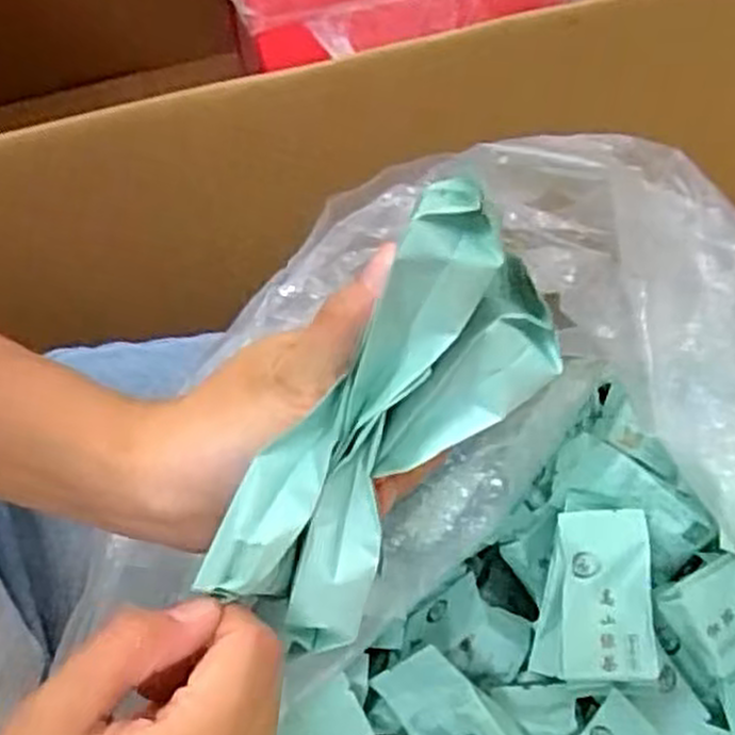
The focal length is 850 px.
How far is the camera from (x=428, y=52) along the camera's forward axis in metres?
0.612

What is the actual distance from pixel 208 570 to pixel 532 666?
34.5 cm

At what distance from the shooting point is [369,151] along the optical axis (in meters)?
0.629

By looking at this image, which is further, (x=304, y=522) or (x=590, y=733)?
(x=590, y=733)

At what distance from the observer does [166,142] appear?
606 mm

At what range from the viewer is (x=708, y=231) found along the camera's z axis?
46.9 cm

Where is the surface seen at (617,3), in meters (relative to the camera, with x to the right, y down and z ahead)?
(0.179, -0.259, 0.630)

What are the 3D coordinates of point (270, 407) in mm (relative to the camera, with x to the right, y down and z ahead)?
(-31, 13, 273)

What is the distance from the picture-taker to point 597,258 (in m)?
0.461

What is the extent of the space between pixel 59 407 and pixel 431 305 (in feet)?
0.455

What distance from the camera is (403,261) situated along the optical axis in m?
0.222

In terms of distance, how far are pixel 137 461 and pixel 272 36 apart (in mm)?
837

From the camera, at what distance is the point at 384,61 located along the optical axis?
607mm

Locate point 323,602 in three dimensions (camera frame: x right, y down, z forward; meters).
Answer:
(-0.014, 0.073, 0.262)

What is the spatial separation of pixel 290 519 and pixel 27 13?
36.82 inches

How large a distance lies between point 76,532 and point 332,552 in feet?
0.732

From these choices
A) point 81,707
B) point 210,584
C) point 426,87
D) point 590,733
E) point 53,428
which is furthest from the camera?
point 426,87

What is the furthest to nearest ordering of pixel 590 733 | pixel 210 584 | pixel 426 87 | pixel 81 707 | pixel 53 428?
pixel 426 87, pixel 590 733, pixel 53 428, pixel 210 584, pixel 81 707

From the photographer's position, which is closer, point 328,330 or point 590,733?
point 328,330

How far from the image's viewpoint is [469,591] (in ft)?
1.855

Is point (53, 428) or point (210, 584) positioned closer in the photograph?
point (210, 584)

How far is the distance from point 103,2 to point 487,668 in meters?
0.847

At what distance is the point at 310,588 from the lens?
0.858 ft
